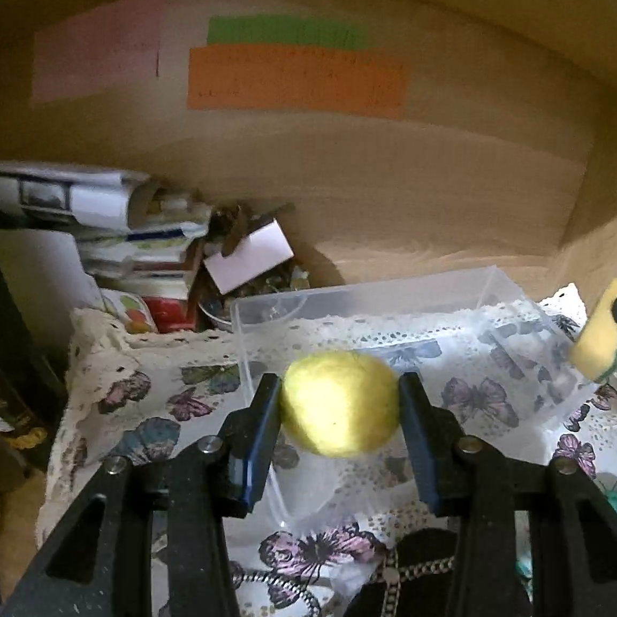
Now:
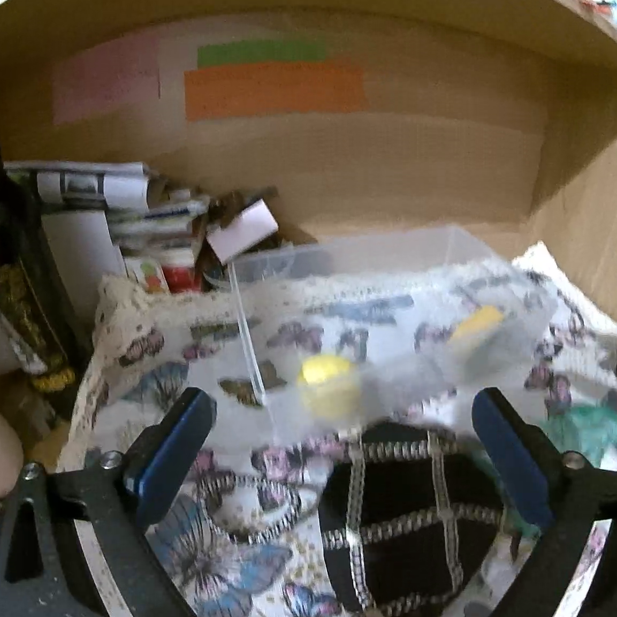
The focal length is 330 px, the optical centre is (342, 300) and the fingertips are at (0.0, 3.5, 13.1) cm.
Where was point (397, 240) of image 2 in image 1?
[428, 281]
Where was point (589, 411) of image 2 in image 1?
out of view
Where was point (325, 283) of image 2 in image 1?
[343, 325]
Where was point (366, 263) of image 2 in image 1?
[390, 303]
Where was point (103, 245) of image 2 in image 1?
[73, 273]
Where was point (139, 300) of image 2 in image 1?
[120, 339]
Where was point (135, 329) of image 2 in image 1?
[115, 371]
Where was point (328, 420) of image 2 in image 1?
[346, 504]
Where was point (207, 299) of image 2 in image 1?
[203, 340]
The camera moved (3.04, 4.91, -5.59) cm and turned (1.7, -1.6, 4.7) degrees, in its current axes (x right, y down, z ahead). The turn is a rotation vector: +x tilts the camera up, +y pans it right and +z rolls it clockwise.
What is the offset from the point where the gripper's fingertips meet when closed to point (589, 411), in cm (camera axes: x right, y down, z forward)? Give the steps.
Match in image 1: out of view, so can't triangulate
Depth by eye ≈ 18.5 cm
Right of the camera ≈ 18.6 cm
Down from the camera ≈ 8.3 cm
Offset = (right, down, depth) - fingertips = (18.6, 8.3, 18.5) - (0.0, 3.5, 13.1) = (18.6, 4.8, 5.4) cm
Between the fingers? no
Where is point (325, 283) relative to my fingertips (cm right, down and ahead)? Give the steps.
Match in image 1: (343, 325)
Lens distortion: small
Corrected for the turn = (343, 325) rotated by (-1.7, 1.6, -4.7) degrees = (355, 334)
Parallax in y = 334 - 283 = 51 px
Pixels from centre = 334 - 300 = 34 px
Depth = (focal length * move down - pixels from centre * move ahead) / parallax = (330 * 4.91 - 34 * (-5.59)) / 51 = (1620.3 - (-190.06)) / 51 = 1810.36 / 51 = 35.5 cm
Right of the camera = (x - centre x) * depth / focal length = (325 - 342) * 35.5 / 330 = -1.8 cm
Down from the camera = (y - centre y) * depth / focal length = (283 - 300) * 35.5 / 330 = -1.8 cm
Offset = (right, down, depth) - fingertips = (-1.8, -1.8, 35.5) - (0.0, 3.5, 13.1) = (-1.8, -5.3, 22.4) cm
Between the fingers? no
